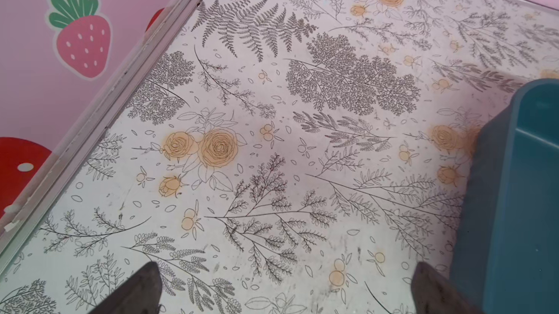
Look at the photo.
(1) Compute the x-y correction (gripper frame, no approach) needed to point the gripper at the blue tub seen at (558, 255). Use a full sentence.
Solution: It's 9.6 inches to the right and 4.2 inches down in the gripper's frame.
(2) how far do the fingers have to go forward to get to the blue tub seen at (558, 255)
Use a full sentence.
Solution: Measured along the approach axis, the fingertips are short of the blue tub seen at (558, 255) by 3.6 inches.
